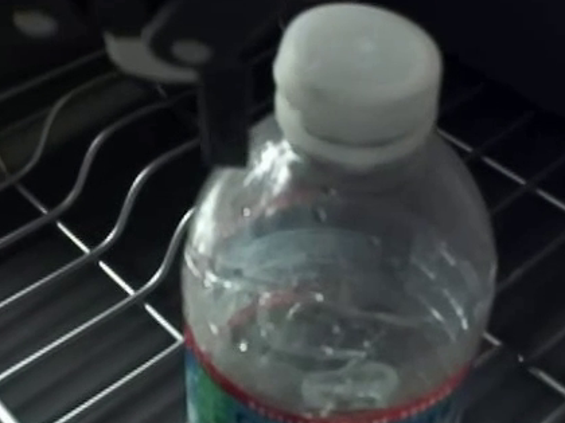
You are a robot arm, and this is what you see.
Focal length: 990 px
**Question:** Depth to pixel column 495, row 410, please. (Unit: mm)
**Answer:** 430

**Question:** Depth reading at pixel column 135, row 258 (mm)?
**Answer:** 482

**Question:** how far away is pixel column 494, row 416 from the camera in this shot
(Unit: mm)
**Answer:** 427

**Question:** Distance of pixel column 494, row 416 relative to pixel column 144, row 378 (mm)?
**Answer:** 154

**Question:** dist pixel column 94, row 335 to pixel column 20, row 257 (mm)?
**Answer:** 64

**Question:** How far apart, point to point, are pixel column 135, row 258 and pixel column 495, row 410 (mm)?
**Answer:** 184

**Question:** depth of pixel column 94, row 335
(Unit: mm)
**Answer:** 452

